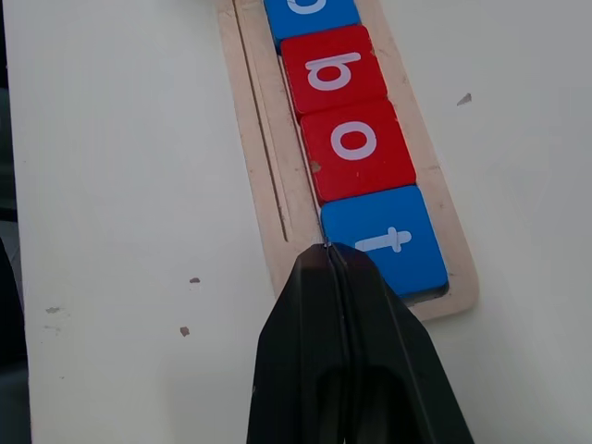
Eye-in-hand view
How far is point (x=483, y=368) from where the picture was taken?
3.9 inches.
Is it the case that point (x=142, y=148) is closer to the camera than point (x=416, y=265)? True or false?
False.
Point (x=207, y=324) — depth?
4.2 inches.
